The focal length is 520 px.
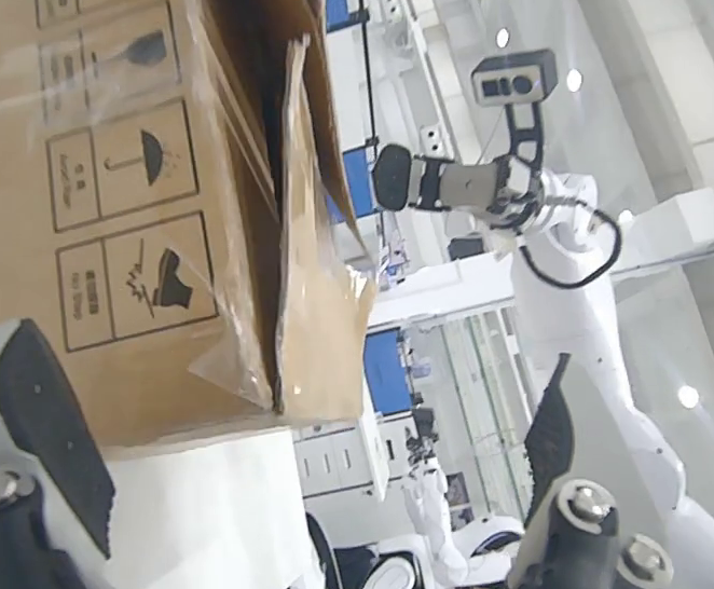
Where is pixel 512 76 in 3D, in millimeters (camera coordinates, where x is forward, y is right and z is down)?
(471, 134, -188)

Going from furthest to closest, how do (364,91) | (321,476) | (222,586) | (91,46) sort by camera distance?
(364,91) > (321,476) > (222,586) > (91,46)

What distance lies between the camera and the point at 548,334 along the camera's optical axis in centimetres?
57.3

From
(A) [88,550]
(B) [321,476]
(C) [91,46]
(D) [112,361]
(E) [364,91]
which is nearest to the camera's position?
(A) [88,550]

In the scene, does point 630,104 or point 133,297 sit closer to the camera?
point 133,297

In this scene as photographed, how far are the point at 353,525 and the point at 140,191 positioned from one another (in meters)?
3.168

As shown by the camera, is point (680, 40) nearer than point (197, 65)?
No

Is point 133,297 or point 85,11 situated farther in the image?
point 85,11

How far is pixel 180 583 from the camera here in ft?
1.189

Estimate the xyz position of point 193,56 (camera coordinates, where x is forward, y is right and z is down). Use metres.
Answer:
(0.161, -0.051, -0.075)

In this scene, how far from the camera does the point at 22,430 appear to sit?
77mm

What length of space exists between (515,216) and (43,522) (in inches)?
18.98

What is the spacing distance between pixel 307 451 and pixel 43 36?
3142mm

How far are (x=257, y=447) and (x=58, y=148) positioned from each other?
574 millimetres

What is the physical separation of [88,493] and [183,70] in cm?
12.9

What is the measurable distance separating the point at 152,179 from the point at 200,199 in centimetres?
1.7

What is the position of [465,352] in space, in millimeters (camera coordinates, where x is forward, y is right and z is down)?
(7059, 1451, 783)

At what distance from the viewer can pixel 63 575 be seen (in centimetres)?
6.5

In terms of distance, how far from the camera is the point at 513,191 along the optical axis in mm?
476

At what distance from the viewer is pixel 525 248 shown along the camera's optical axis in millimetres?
555

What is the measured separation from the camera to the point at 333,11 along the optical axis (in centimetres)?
303.0

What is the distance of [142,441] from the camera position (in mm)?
138

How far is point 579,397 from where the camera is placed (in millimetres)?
106
